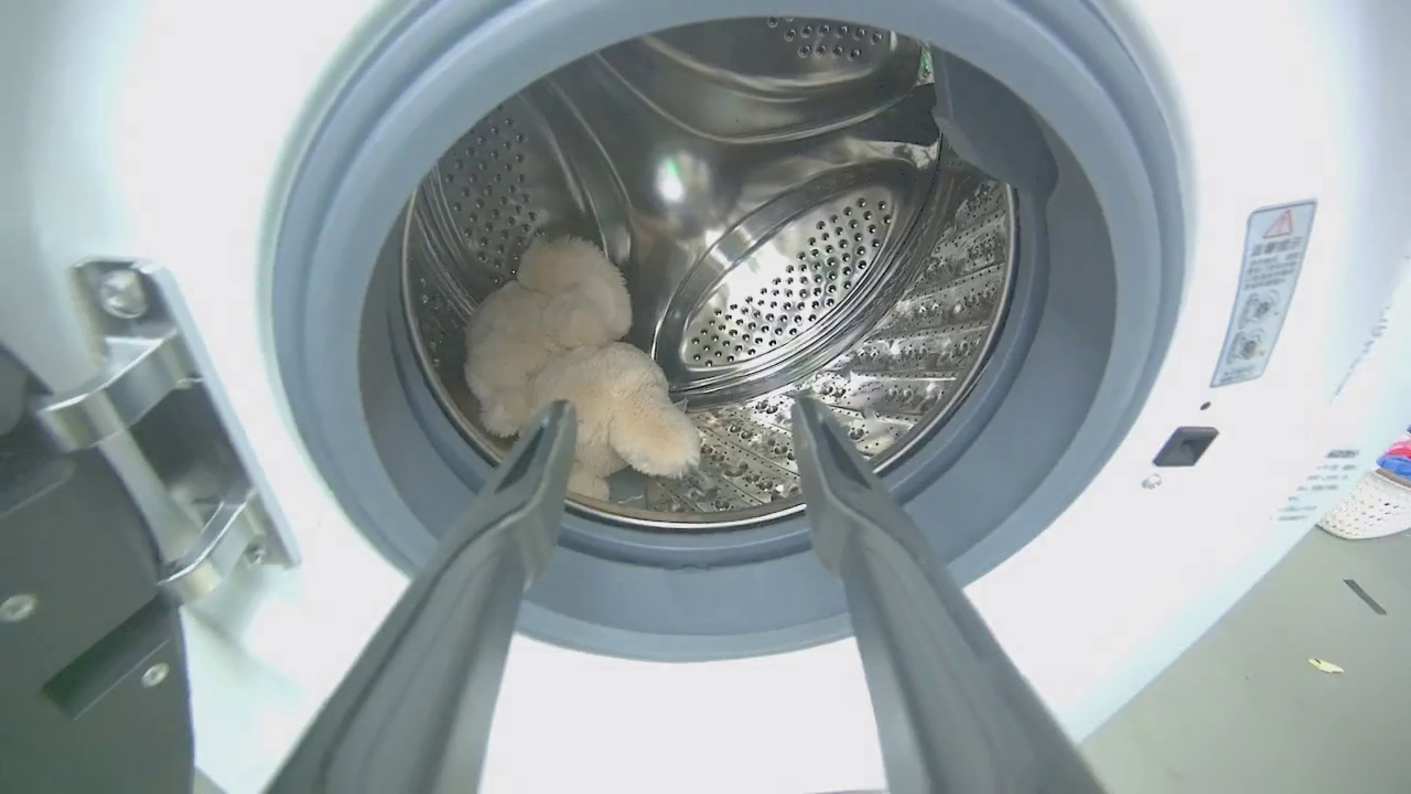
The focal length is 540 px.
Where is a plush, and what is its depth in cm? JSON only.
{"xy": [546, 354], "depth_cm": 46.3}
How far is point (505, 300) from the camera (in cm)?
48.2
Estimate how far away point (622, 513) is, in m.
0.366
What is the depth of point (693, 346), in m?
0.634
